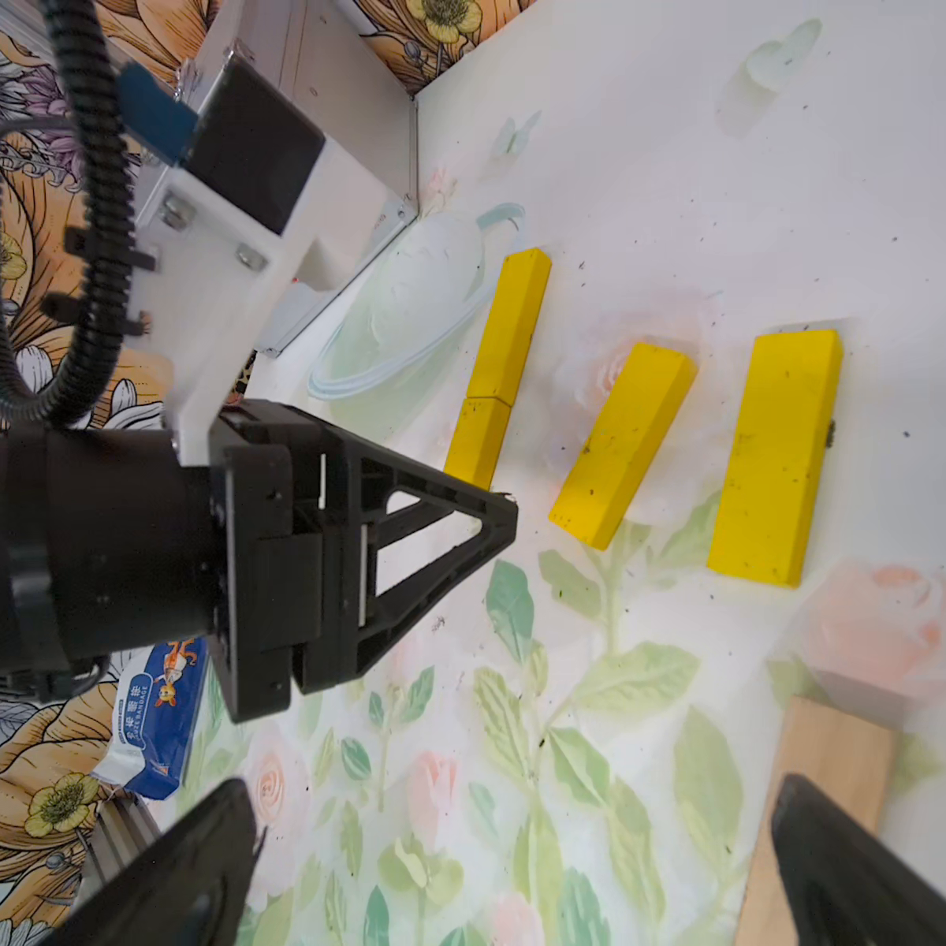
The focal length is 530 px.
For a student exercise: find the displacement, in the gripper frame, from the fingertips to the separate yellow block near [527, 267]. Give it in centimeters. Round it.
1 cm right, then 6 cm up, then 29 cm forward.

